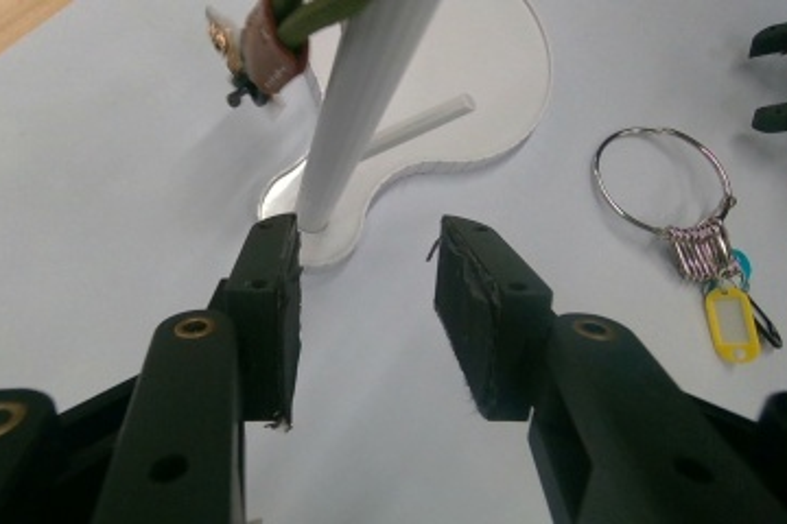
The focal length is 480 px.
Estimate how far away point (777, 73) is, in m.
0.38
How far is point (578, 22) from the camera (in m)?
0.34
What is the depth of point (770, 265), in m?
0.33
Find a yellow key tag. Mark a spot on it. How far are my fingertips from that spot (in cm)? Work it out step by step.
Where the fingertips would meet: pixel (359, 241), depth ≈ 10.8 cm
Yellow key tag: pixel (729, 311), depth ≈ 29.8 cm
Ahead = object depth - fingertip depth = 29.8 - 10.8 = 19.0 cm
Right of the fingertips ≈ 24.2 cm
Down from the fingertips ≈ 3.5 cm
Straight-line distance = sqrt(ahead^2 + right^2 + down^2) = sqrt(19.0^2 + 24.2^2 + 3.5^2) = 31.0 cm
